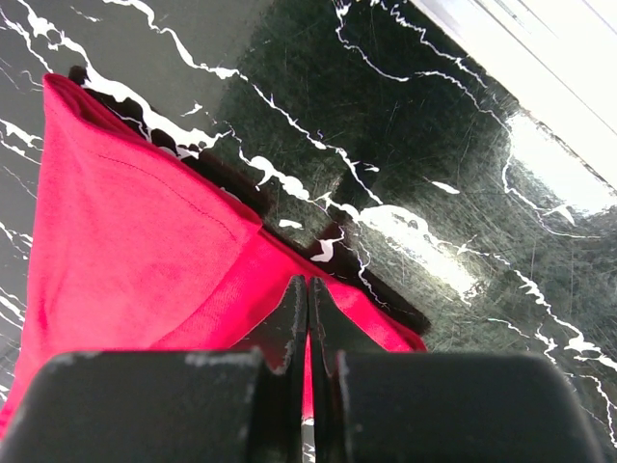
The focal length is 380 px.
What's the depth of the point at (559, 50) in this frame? About 107 mm.
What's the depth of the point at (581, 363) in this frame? About 167 mm.
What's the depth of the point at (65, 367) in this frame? About 34 mm.
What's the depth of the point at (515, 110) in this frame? About 119 mm.
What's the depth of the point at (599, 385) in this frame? About 171 mm.
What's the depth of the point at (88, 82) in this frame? About 163 mm.
